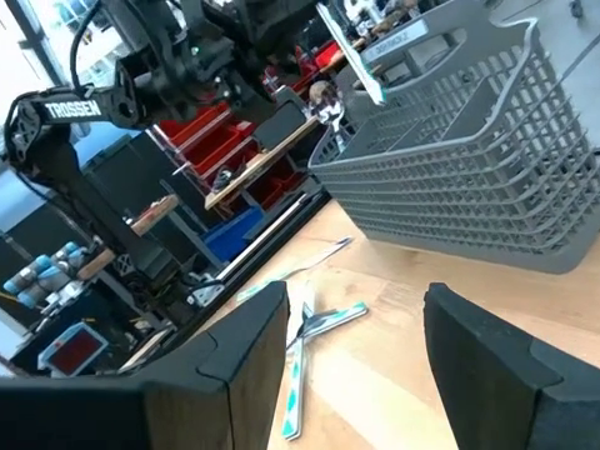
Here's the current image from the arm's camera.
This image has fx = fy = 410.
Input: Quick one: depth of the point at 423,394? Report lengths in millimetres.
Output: 292 mm.
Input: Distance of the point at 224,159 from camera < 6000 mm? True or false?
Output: True.
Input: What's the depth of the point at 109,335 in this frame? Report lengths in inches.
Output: 107.0 in.
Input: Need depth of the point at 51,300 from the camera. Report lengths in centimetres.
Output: 269.8 cm.
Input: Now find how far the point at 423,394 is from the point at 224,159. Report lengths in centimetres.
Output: 343.2 cm.
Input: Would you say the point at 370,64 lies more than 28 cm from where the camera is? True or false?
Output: True.
